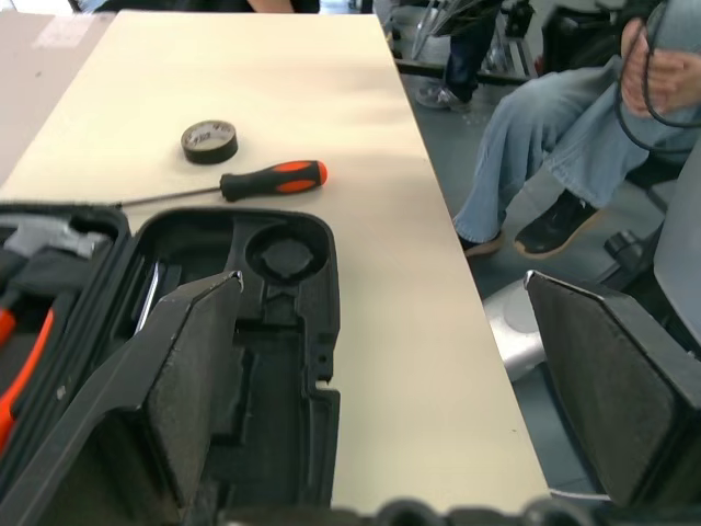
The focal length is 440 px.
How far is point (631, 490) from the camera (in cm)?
6.7
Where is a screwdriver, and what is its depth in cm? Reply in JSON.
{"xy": [298, 175], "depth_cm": 37.0}
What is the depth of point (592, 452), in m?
0.077
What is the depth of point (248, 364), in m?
0.246
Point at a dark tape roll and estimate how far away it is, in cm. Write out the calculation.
Location: (210, 143)
Edge pixels: (181, 142), (237, 142)
Span in pixels = 237 - 181 = 56 px
Physical span ≈ 5.1 cm
Depth = focal length · physical span / span in pixels = 440 · 5.1 / 56 = 40.1 cm
